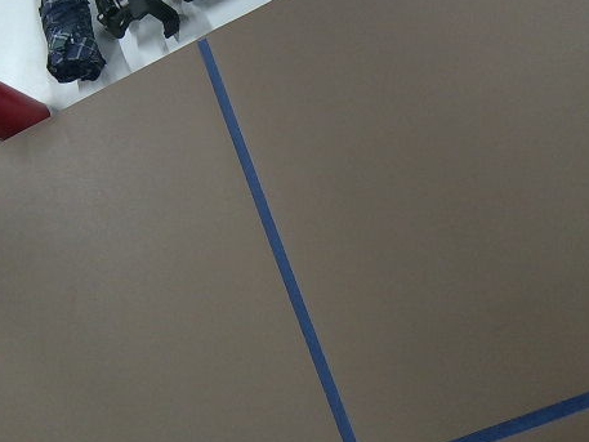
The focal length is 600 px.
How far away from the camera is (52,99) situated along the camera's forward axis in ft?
2.331

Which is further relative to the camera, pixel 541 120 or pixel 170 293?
pixel 170 293

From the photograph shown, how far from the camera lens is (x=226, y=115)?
536 mm

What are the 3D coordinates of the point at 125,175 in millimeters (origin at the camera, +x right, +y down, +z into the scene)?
(-156, -42, 555)

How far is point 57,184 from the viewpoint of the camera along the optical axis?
0.574 m

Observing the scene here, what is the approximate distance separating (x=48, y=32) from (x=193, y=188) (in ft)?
0.974

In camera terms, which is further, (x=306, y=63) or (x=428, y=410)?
(x=306, y=63)

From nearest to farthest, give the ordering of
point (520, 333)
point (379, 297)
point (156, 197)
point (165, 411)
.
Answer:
point (520, 333), point (379, 297), point (165, 411), point (156, 197)

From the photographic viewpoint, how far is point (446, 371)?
0.451 meters

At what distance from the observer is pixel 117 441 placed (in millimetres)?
516

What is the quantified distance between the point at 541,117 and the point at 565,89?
0.028 meters

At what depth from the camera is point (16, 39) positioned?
742mm

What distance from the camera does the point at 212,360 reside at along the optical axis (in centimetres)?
50.4

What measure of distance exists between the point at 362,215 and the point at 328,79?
12.4cm

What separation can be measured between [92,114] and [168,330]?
0.731 feet

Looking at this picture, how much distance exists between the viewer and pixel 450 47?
48.8 centimetres

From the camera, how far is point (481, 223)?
0.460 metres

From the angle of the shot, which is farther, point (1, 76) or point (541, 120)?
point (1, 76)

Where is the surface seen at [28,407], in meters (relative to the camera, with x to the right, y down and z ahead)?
(-0.239, 0.168, 0.545)

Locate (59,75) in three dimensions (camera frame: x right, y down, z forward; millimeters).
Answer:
(-265, -165, 672)

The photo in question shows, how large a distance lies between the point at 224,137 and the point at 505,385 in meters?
0.305

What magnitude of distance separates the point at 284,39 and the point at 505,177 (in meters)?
0.226

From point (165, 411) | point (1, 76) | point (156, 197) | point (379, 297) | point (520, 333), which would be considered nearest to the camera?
point (520, 333)
